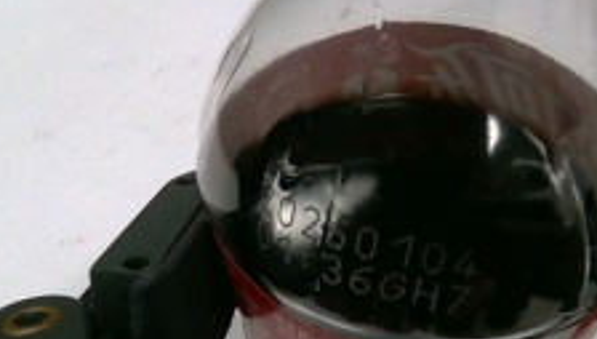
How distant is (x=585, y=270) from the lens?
0.067m

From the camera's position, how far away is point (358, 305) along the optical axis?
0.069 metres

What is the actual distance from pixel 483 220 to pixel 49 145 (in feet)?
0.778

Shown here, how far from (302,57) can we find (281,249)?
24 mm

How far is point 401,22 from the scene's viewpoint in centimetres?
6.9

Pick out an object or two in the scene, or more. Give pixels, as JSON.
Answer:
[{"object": "clear plastic cola bottle", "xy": [435, 241]}]

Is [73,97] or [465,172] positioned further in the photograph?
[73,97]

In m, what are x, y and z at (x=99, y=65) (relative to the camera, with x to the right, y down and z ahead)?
(-0.096, -0.050, 0.301)

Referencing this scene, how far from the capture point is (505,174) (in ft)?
0.213

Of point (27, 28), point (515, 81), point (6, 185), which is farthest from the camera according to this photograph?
point (27, 28)

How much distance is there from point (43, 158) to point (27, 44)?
8.4 centimetres

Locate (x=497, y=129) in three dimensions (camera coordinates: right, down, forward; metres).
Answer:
(0.023, -0.005, 0.065)

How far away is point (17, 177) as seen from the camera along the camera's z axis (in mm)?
253

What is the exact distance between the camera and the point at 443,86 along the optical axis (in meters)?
0.066

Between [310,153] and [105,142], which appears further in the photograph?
[105,142]

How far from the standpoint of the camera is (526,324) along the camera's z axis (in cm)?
6.6

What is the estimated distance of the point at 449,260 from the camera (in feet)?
0.216

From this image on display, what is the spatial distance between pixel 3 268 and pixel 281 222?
0.185 metres
